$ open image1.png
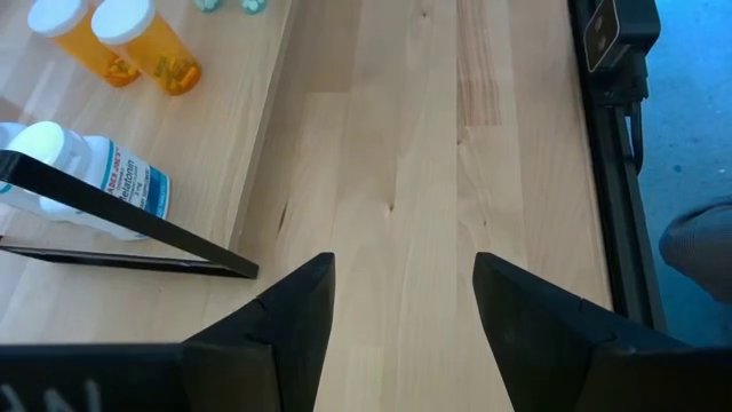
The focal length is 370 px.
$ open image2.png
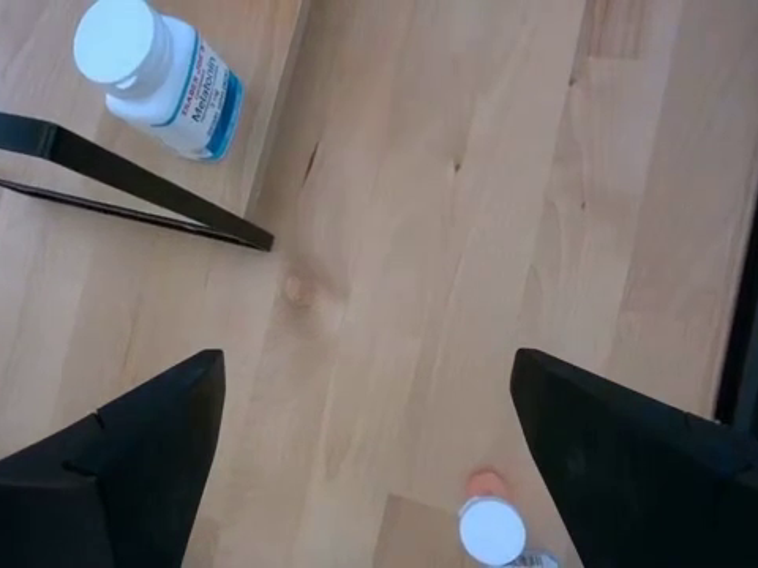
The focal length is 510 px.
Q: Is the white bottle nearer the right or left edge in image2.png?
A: left
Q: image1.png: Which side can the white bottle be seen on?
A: left
